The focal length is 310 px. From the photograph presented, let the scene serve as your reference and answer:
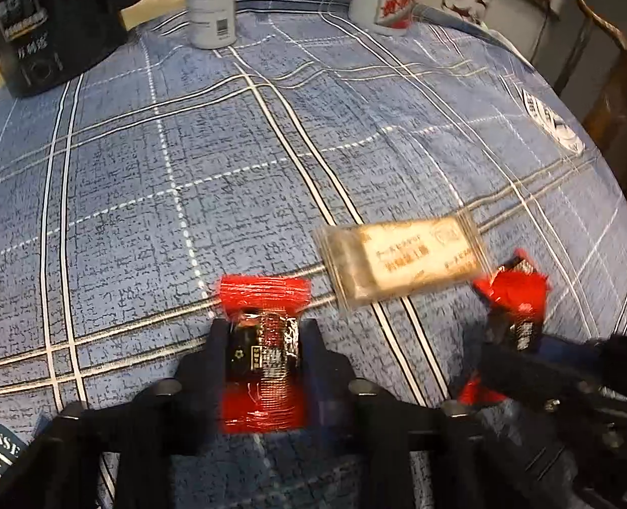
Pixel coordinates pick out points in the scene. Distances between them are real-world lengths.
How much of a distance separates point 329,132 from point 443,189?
0.269ft

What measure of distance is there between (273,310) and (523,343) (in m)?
0.11

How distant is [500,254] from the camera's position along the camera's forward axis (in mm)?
171

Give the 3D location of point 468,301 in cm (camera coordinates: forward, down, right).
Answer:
(15.2, 2.5, 8.5)

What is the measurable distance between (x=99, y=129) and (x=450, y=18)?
0.47 metres

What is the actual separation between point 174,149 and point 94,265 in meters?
0.09

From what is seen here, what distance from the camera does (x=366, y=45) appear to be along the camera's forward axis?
0.27m

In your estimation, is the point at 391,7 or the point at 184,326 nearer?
the point at 184,326

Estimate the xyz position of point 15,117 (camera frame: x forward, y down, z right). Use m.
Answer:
(0.170, -0.132, -0.275)

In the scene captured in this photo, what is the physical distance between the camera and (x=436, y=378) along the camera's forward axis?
13.2cm

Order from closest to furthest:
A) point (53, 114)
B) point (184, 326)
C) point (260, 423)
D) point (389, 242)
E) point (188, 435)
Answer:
point (188, 435), point (260, 423), point (184, 326), point (389, 242), point (53, 114)

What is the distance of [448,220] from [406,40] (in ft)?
0.89

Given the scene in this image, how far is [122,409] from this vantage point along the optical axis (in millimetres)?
61

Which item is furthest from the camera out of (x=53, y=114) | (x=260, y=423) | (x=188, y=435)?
(x=53, y=114)

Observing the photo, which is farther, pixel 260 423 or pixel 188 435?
pixel 260 423

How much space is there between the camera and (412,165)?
186 mm

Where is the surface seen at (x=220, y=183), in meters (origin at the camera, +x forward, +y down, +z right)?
(0.162, -0.039, -0.050)

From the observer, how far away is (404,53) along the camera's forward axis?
278mm

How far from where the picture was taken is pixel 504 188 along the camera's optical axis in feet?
0.66

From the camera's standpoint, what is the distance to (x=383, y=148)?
19.1 centimetres

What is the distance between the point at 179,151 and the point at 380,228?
4.91 inches

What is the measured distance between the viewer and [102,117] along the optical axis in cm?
17.6
